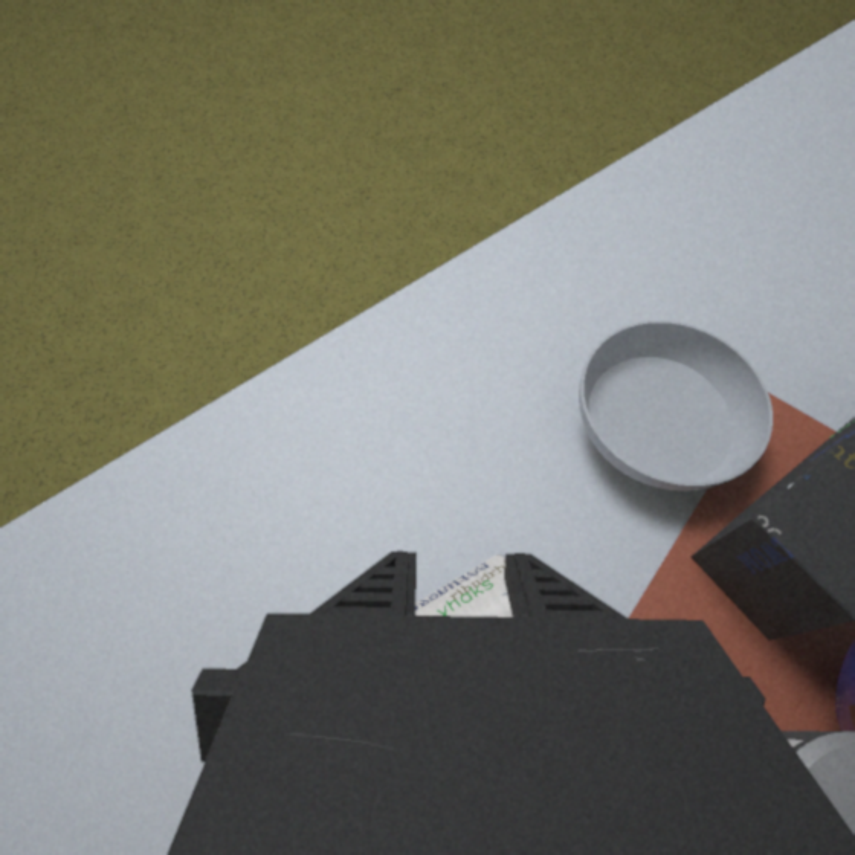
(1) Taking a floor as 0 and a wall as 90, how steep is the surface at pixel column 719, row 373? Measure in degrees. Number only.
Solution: 61
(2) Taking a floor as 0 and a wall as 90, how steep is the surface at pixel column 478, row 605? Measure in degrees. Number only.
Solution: 23
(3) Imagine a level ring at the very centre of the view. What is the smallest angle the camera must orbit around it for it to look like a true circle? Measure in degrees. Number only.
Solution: 26
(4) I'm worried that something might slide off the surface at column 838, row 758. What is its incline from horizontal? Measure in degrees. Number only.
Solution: 1
